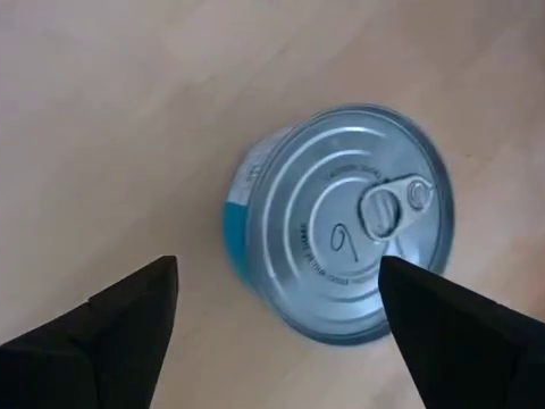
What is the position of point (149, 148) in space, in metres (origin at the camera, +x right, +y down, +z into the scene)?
(-0.046, -0.021, 0.135)

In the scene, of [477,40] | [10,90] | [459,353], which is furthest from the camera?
[477,40]

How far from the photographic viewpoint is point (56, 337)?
58mm

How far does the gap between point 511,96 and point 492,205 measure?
0.194 feet

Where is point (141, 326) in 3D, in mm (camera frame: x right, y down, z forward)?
(-28, 26, 76)

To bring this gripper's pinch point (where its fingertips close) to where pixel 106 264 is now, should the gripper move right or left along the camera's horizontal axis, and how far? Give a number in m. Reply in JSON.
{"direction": "left", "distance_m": 0.063}

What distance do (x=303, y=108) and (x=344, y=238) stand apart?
60 millimetres

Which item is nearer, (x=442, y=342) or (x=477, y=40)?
(x=442, y=342)

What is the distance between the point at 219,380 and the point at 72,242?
85 millimetres

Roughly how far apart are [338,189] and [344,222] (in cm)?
1.2

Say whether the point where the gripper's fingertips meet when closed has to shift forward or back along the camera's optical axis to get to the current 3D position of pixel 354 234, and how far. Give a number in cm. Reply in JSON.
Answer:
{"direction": "forward", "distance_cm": 2.6}

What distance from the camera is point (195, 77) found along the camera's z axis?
0.14 meters

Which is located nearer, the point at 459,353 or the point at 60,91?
the point at 459,353

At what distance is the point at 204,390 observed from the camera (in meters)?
0.15

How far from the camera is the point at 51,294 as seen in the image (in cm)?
12.6

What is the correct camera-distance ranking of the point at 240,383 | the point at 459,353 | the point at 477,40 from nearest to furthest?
1. the point at 459,353
2. the point at 240,383
3. the point at 477,40

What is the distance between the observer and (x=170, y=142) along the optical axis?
0.14m

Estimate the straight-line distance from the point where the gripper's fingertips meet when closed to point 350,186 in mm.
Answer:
44

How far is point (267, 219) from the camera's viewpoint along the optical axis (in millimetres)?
123

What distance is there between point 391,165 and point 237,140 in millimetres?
59

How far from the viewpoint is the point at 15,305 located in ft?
0.40

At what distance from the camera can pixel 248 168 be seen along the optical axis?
140 mm

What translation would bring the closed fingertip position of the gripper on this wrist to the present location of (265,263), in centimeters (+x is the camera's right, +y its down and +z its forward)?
(-0.3, 0.0, 1.5)

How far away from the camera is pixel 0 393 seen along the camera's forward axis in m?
0.04

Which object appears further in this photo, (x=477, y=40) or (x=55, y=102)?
(x=477, y=40)

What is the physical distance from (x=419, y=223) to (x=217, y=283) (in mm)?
84

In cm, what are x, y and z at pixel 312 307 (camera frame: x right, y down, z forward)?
(1.4, 3.6, 13.2)
